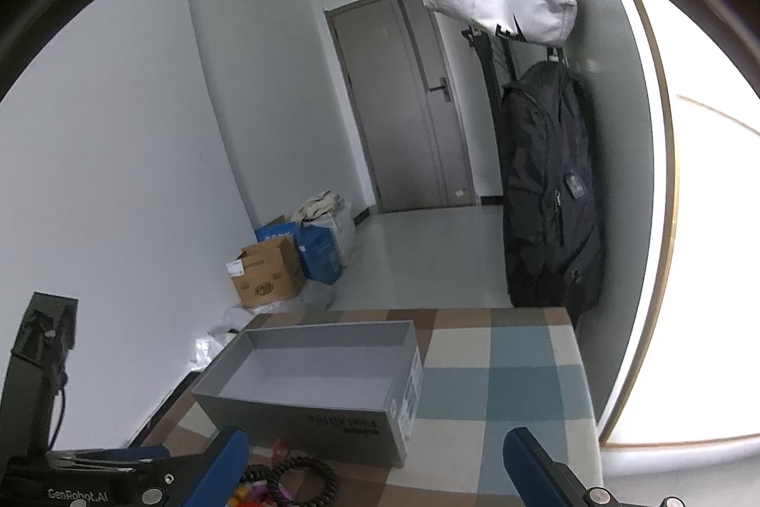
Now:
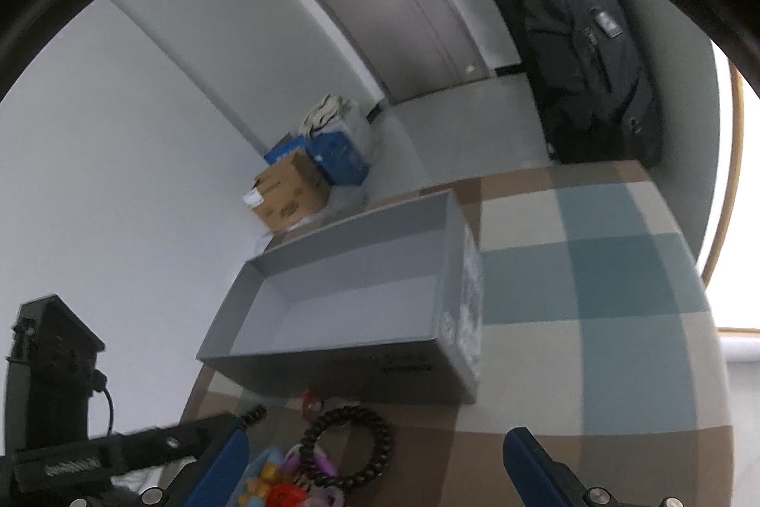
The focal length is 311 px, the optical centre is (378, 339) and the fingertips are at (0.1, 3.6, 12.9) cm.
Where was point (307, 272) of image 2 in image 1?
[290, 355]
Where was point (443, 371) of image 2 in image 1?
[386, 437]
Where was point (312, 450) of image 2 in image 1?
[277, 481]
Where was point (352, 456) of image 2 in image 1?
[305, 492]
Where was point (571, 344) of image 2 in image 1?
[477, 436]
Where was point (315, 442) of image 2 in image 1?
[280, 476]
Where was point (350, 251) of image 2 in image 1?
[329, 349]
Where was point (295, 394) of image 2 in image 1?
[262, 444]
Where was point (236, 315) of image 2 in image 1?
[227, 370]
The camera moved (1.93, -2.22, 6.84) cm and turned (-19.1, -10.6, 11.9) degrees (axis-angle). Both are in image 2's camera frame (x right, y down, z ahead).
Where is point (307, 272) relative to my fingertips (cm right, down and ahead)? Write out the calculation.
Same point in image 1: (290, 355)
Lens distortion: small
With the camera's turn undone = (290, 355) rotated by (19.1, 10.6, -11.9) degrees = (342, 263)
Parallax in x = 342 - 307 = 35 px
Pixels from centre = 342 - 378 = -36 px
Depth = (focal length × move right - pixels from centre × move ahead) / parallax = (311 × 1.93 - (-36) × 6.84) / 35 = (600.23 - (-246.24)) / 35 = 846.47 / 35 = 24.2 cm
Right of the camera ≈ -5.7 cm
Down from the camera ≈ -5.4 cm
Offset = (right, down, depth) - fingertips = (-5.7, -5.4, 24.2) - (0.1, 3.6, 12.9) = (-5.8, -9.0, 11.3) cm
Is that point where the fingertips would close? no
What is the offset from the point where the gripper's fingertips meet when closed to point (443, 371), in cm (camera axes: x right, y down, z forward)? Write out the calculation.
Same point in image 1: (386, 437)
Lens distortion: too large to triangulate
Depth ≈ 12.6 cm
Right of the camera = (x - centre x) × depth / focal length = (443 - 378) × 12.6 / 311 = 2.6 cm
Down from the camera = (y - centre y) × depth / focal length = (371 - 339) × 12.6 / 311 = 1.3 cm
Offset = (right, down, depth) - fingertips = (2.6, 1.3, 12.6) - (0.1, 3.6, 12.9) = (2.5, -2.3, -0.3) cm
Is that point where the fingertips would close? no
